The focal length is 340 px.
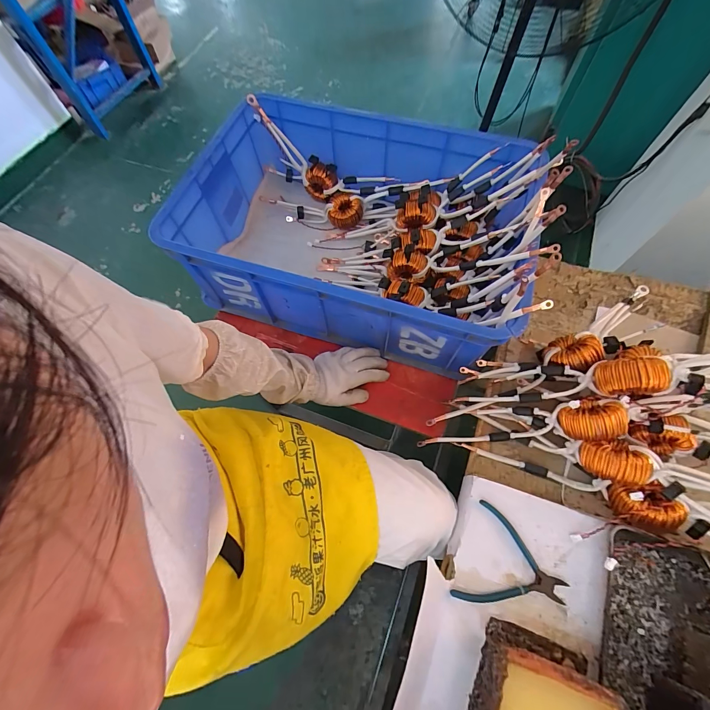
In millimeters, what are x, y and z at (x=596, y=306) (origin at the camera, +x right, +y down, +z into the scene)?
(464, -93, 645)

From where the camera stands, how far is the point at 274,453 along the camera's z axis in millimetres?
472

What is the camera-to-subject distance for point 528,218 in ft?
1.777

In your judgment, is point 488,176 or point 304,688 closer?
point 488,176

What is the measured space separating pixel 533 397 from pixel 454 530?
236mm

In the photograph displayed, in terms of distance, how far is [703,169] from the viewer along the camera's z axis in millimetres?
1053

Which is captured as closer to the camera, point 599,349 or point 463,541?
point 463,541

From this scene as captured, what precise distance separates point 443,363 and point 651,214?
1272 mm

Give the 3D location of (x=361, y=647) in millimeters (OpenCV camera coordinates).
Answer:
(20, 915, 1051)

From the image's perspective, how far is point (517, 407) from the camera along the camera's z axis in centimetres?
53.8

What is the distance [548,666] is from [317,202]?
2.960 ft

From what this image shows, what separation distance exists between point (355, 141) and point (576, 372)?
2.033ft

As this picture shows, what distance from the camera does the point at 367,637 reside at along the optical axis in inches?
41.71

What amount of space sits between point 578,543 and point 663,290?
50.9 centimetres

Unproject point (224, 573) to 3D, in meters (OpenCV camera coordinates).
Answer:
(-0.158, 0.264, 0.406)

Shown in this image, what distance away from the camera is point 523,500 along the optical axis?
1.602 feet

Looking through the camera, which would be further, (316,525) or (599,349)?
(599,349)

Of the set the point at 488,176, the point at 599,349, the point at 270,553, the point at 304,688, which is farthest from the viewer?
the point at 304,688

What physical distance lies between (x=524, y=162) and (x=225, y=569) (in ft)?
2.647

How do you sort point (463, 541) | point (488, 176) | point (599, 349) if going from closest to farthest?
point (463, 541) < point (599, 349) < point (488, 176)

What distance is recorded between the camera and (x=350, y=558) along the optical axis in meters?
0.458

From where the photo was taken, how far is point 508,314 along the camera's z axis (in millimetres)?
476

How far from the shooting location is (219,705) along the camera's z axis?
3.330ft
